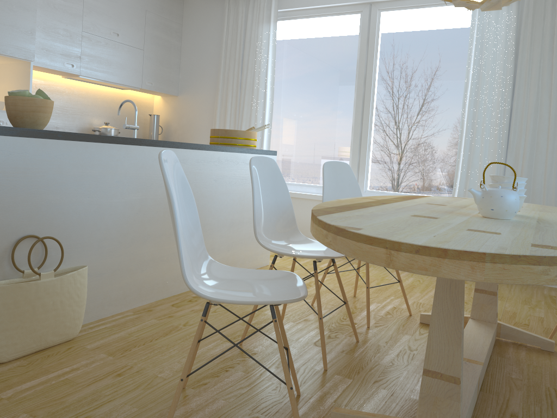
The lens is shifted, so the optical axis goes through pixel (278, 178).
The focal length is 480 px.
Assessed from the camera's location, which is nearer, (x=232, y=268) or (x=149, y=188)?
(x=232, y=268)

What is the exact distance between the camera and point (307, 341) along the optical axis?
93.9 inches

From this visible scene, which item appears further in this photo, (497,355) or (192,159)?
(192,159)

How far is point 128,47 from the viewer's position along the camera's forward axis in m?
5.08

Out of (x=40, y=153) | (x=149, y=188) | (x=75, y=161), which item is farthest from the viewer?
(x=149, y=188)

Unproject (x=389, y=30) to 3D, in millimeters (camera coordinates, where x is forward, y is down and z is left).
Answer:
(4650, -1427, -1069)

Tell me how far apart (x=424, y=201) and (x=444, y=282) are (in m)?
0.98

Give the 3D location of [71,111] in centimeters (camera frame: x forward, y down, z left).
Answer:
(499, -70, 215)

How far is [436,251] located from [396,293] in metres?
2.46

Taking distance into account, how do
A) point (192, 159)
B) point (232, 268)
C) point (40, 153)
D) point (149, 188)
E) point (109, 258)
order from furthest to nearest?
1. point (192, 159)
2. point (149, 188)
3. point (109, 258)
4. point (40, 153)
5. point (232, 268)

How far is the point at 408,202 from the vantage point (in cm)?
232

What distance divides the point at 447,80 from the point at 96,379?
3777 mm

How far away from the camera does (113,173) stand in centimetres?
250

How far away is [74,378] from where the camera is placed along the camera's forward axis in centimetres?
185

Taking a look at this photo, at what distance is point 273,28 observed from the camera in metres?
5.13

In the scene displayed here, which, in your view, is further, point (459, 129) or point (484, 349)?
point (459, 129)

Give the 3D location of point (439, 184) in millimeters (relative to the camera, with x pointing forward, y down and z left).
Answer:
(4431, 52, -1480)

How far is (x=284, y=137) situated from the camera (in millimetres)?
5215

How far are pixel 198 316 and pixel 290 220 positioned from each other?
0.74 metres

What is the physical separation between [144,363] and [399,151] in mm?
3280

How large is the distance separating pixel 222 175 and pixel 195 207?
1.57 m

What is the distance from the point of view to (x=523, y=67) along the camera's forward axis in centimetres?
395

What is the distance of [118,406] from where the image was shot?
5.49 feet
